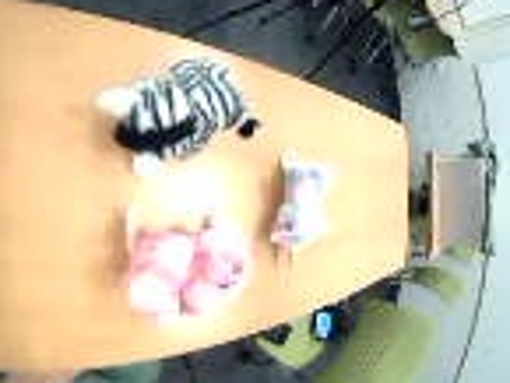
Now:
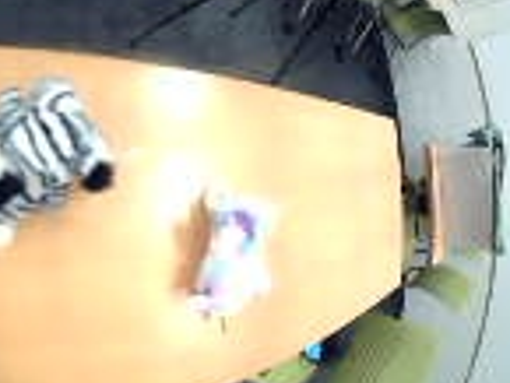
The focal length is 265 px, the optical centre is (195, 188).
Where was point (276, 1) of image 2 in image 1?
[301, 14]
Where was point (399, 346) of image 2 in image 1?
[400, 326]
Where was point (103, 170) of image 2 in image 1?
[250, 125]
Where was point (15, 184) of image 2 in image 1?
[191, 127]
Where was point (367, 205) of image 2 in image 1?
[382, 190]
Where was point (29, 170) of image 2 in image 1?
[202, 118]
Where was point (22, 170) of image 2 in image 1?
[197, 117]
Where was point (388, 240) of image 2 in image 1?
[401, 222]
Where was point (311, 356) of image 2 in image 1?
[319, 334]
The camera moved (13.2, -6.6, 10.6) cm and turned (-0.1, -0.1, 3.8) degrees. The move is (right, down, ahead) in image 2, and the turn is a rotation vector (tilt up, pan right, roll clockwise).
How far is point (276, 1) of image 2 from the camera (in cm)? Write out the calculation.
Match in image 1: (301, 14)
Lens distortion: too large to triangulate
Estimated depth: about 143.9 cm
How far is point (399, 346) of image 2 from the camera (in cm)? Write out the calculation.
Match in image 1: (400, 326)
Lens distortion: too large to triangulate
Estimated depth: about 72.1 cm
